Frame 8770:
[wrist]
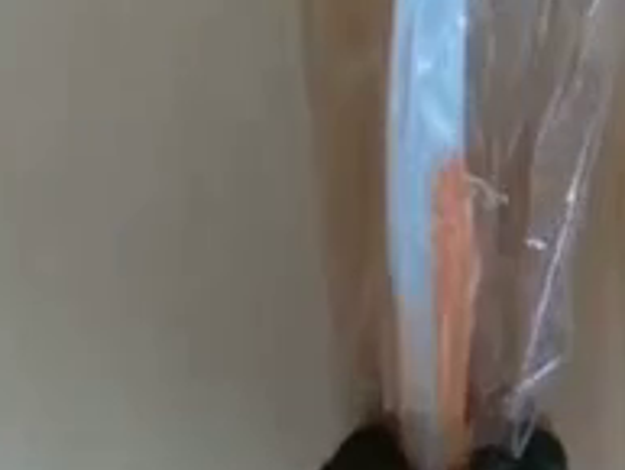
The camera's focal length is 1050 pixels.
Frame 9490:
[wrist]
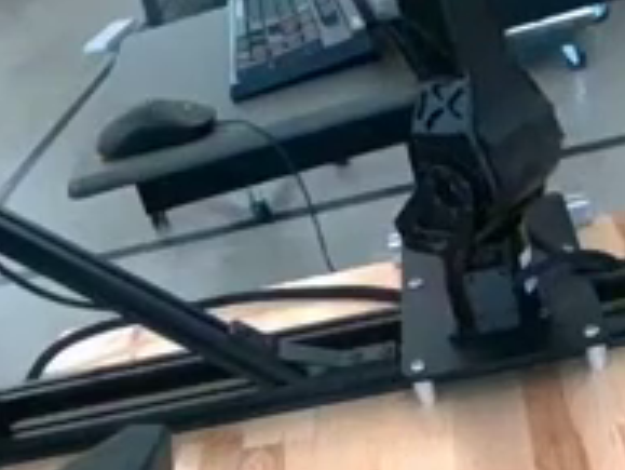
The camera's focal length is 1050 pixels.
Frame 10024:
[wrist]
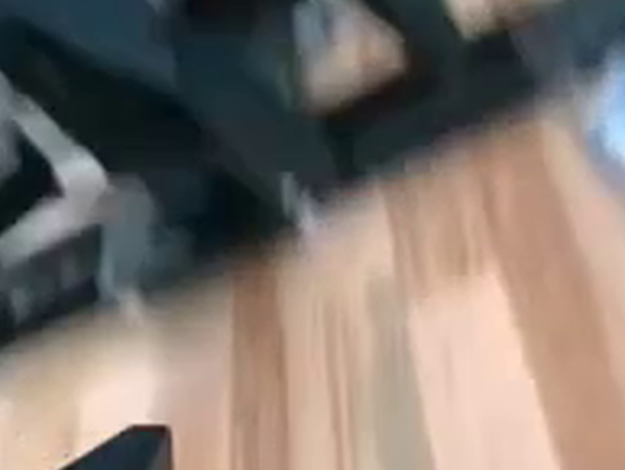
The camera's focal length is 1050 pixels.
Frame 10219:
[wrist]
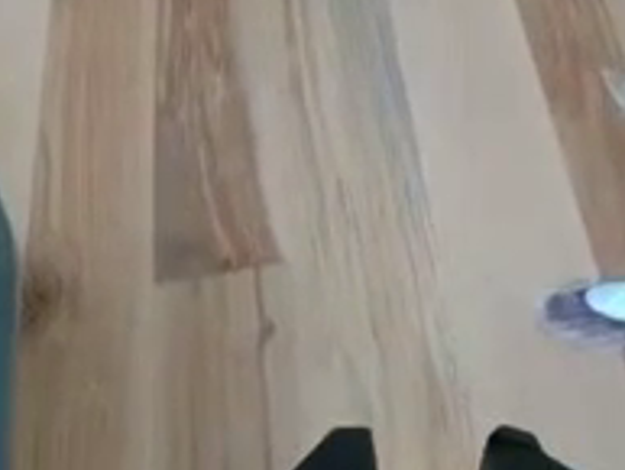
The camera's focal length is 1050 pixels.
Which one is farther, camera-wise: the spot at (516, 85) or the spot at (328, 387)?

the spot at (516, 85)

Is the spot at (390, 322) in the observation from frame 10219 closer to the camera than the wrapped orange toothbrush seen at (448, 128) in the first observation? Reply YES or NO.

NO

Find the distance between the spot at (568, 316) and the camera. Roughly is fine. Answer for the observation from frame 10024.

0.41 m

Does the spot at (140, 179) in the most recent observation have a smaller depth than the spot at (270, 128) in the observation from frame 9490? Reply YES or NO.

YES

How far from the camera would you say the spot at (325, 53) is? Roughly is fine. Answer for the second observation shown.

1.08 m

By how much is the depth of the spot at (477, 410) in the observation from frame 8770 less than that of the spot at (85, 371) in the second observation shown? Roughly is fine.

0.67 m

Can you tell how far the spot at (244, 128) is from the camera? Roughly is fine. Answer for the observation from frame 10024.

0.19 m

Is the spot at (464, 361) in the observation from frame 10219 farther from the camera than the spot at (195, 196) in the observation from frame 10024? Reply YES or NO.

NO

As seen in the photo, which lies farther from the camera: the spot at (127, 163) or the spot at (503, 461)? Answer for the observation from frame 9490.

the spot at (127, 163)

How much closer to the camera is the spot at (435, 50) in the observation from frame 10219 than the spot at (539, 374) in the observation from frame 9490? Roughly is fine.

0.27 m

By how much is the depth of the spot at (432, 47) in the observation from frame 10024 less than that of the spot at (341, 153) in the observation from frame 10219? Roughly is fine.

0.16 m

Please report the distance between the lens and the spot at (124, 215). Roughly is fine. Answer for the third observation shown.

0.59 m

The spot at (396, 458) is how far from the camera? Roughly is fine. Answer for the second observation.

0.61 m

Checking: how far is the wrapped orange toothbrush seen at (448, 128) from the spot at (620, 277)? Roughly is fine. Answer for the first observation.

0.02 m

